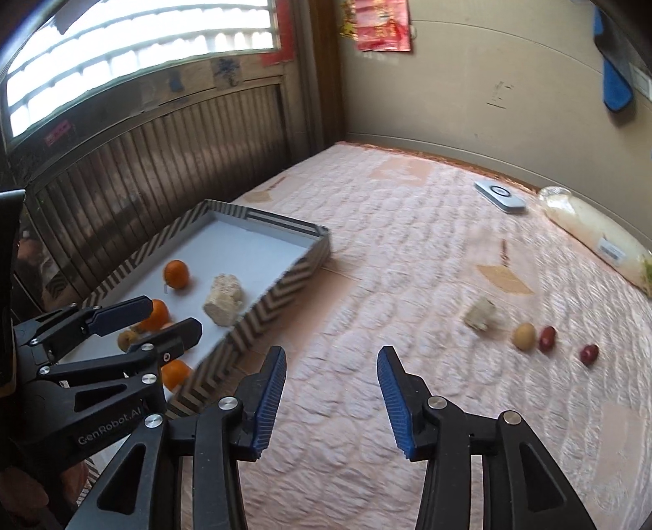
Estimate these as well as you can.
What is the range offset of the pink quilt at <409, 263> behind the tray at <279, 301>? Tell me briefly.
Roughly 4.7 centimetres.
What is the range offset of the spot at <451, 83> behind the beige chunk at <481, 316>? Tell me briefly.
Roughly 33.3 centimetres.
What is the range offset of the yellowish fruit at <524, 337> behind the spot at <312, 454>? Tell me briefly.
Roughly 3.1 centimetres.
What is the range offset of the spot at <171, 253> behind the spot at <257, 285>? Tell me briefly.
Roughly 6.4 centimetres.
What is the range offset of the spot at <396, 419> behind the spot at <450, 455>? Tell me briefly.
Roughly 2.9 centimetres.
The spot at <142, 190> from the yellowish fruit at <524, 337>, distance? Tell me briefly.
About 57.2 centimetres apart.
